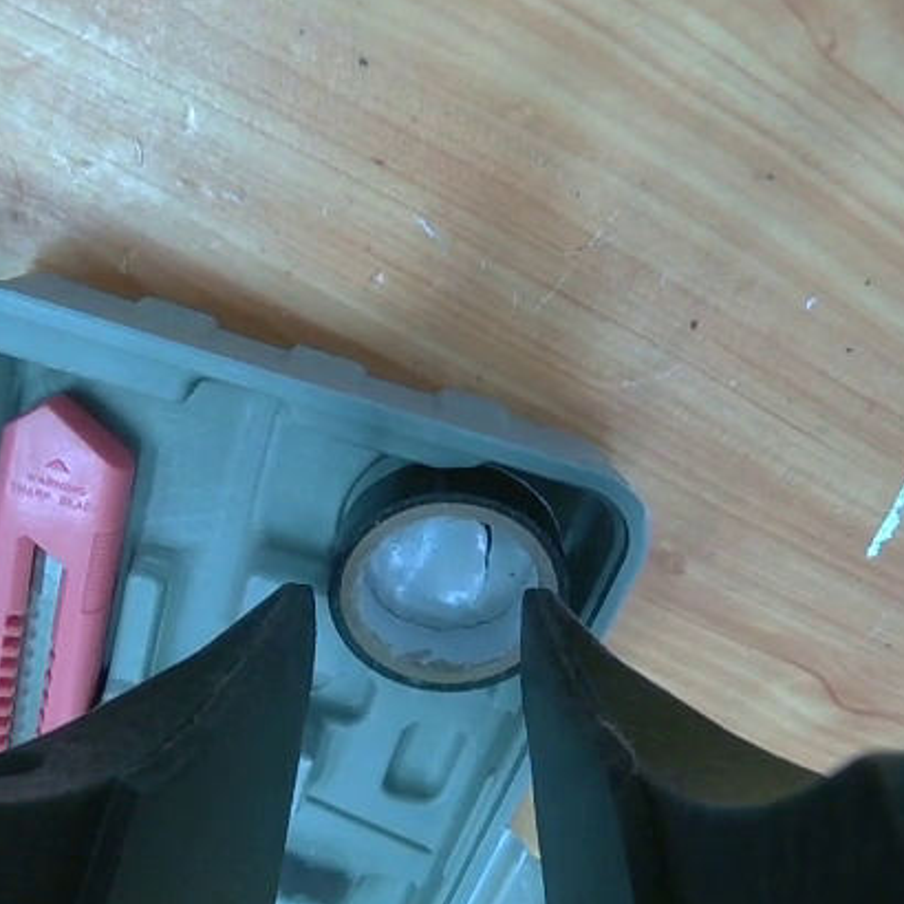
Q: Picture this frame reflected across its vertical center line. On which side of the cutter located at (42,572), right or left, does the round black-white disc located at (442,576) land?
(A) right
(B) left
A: B
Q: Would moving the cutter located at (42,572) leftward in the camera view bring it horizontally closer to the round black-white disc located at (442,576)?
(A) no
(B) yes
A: A
